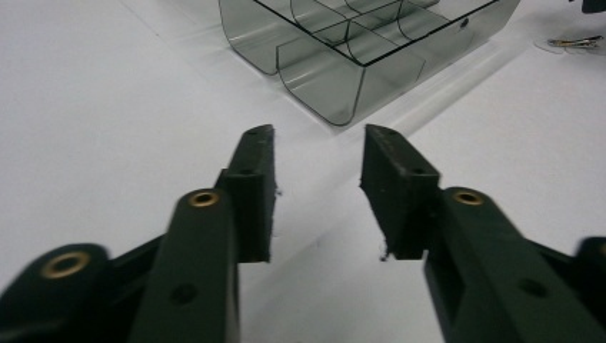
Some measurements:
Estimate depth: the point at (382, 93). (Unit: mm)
169
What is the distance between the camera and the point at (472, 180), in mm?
160
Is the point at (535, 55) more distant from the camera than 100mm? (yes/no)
yes
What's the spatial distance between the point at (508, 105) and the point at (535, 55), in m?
0.084
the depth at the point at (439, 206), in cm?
7.8
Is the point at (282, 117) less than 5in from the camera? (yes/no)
no
